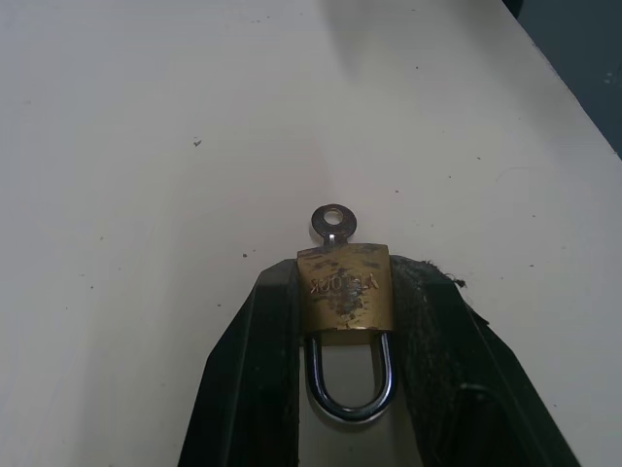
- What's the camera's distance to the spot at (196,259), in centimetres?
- approximately 10.9 cm
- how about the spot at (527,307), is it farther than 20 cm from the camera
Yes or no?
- no
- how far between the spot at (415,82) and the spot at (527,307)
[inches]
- approximately 3.6 in
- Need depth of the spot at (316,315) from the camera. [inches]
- approximately 3.4 in
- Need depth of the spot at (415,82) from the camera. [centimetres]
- approximately 14.4 cm
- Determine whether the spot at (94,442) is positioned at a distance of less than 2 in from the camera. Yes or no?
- no
